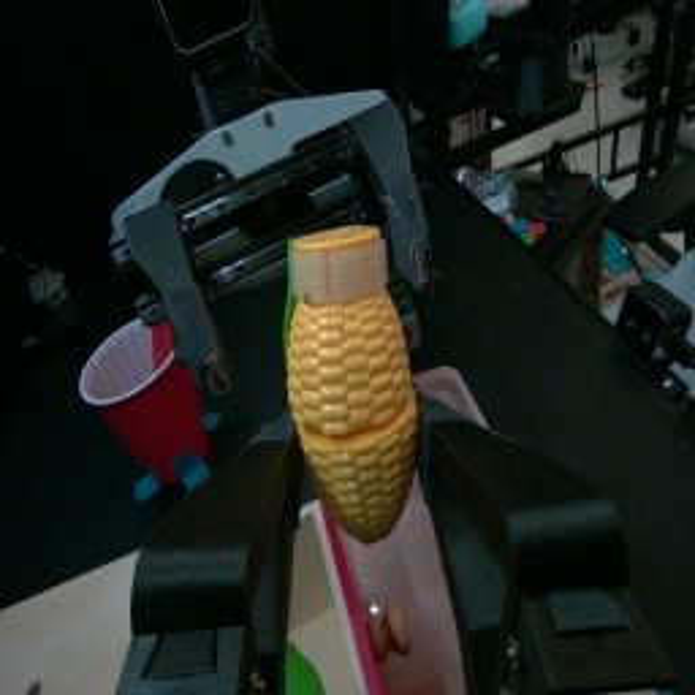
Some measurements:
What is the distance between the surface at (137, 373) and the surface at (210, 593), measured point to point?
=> 31.0 centimetres
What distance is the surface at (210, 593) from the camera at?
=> 7.0 centimetres
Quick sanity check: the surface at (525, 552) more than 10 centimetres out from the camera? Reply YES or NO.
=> NO
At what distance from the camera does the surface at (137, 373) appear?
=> 34.2 centimetres
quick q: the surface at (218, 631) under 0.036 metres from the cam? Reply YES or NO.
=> NO
